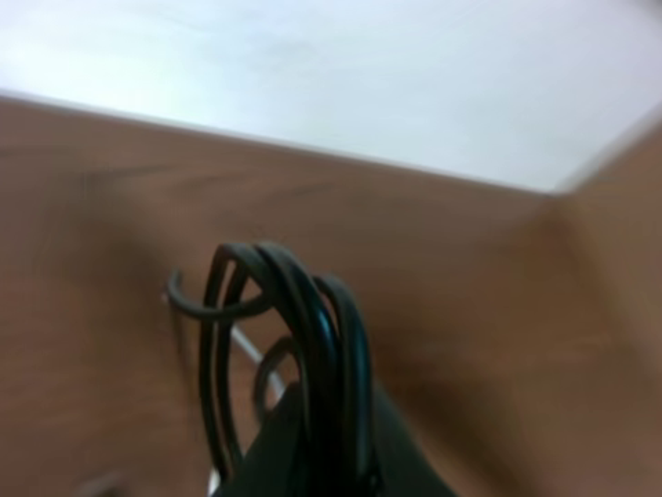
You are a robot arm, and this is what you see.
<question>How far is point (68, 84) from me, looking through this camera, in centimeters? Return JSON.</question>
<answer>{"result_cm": 47.5}</answer>
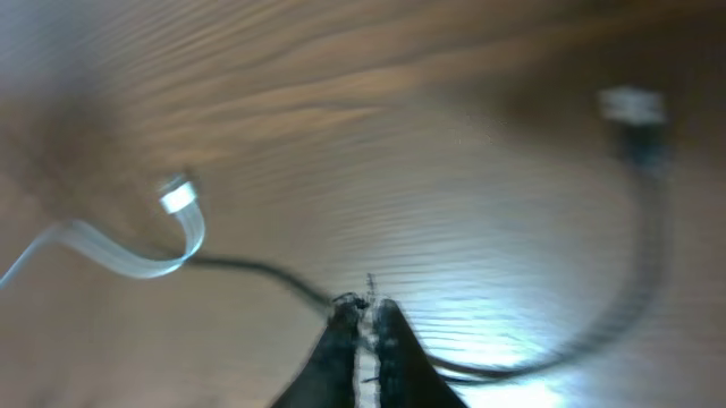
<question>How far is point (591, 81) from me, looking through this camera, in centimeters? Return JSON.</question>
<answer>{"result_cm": 16.1}</answer>
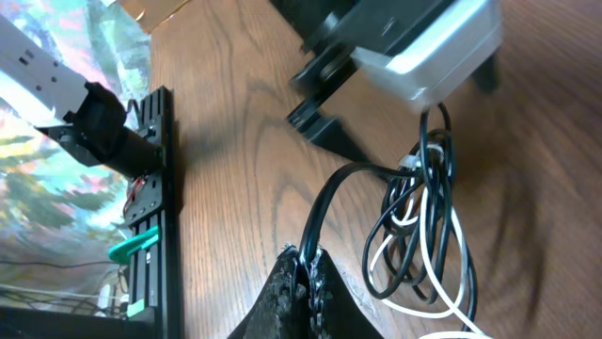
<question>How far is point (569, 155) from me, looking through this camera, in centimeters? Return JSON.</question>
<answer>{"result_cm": 24.8}</answer>
